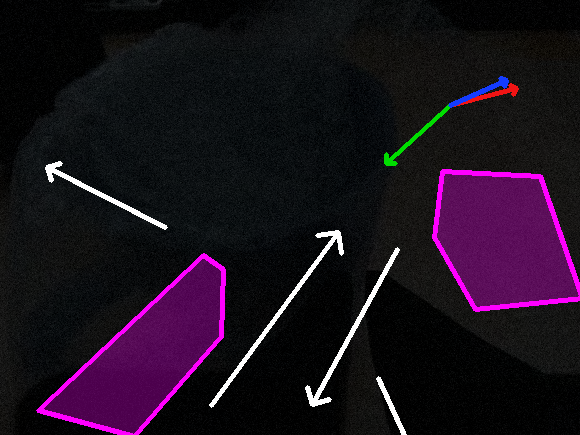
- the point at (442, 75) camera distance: 296 mm
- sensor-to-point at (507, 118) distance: 257 mm
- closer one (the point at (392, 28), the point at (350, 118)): The point at (350, 118)
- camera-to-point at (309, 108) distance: 132 mm
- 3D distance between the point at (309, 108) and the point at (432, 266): 104 mm
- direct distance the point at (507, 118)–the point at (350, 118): 184 mm
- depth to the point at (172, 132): 128 mm
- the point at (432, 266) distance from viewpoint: 187 mm
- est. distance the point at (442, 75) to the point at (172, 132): 244 mm
